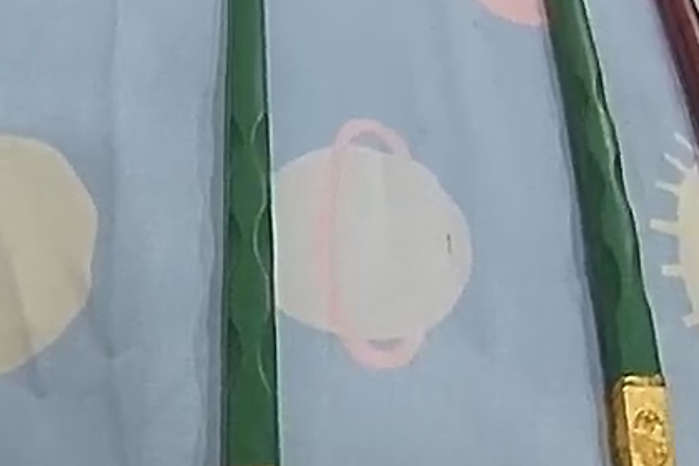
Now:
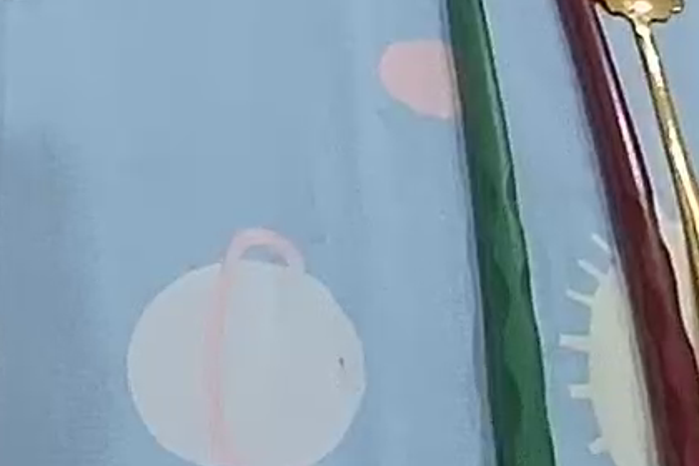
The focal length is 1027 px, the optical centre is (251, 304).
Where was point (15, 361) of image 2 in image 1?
[138, 235]
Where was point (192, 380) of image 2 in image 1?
[309, 252]
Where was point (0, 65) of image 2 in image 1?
out of view
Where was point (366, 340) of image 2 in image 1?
[472, 219]
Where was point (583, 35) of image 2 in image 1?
out of view
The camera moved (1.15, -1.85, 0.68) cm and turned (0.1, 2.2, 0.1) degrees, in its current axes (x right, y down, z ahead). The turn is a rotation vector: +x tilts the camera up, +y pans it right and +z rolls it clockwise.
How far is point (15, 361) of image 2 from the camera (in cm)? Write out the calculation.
In image 1: (138, 235)
Lens distortion: small
With the camera's turn undone = (138, 235) rotated by (-0.1, -2.2, -0.1) degrees = (98, 237)
Shift in y = 237 - 361 = -124 px
Pixels from centre = 237 - 304 = -67 px
Depth = (focal length × move down - pixels from centre × move ahead) / shift = (1027 × (-1.85) - (-67) × 0.68) / (-124) = (-1899.95 - (-45.56)) / (-124) = -1854.39 / (-124) = 15.0 cm
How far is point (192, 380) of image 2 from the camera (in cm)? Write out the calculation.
In image 1: (309, 252)
Lens distortion: small
With the camera's turn undone = (309, 252) rotated by (-0.1, -2.2, -0.1) degrees = (269, 254)
Shift in y = 254 - 380 = -126 px
Pixels from centre = 254 - 304 = -50 px
Depth = (focal length × move down - pixels from centre × move ahead) / shift = (1027 × (-1.85) - (-50) × 0.68) / (-126) = (-1899.95 - (-34)) / (-126) = -1865.95 / (-126) = 14.8 cm
